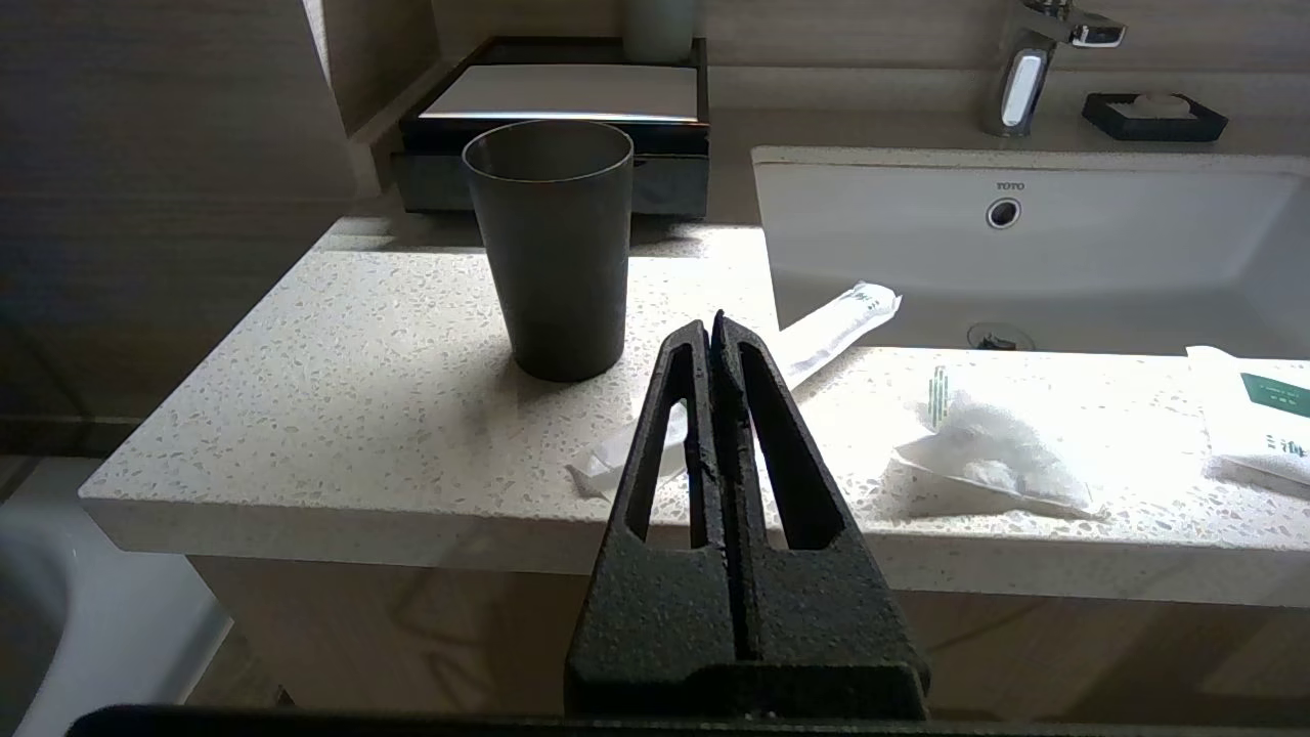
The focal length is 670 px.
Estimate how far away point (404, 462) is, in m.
0.301
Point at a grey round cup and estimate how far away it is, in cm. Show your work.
Pixel: (548, 290)
Edges: (548, 120), (548, 379)
Apparent size = 379 − 120 = 259 px
True size ≈ 13.3 cm
Distance from the camera = focal length × true size ÷ apparent size = 670 × 13.3 ÷ 259 = 34.4 cm
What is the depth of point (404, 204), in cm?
51.9
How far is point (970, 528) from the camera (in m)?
0.261
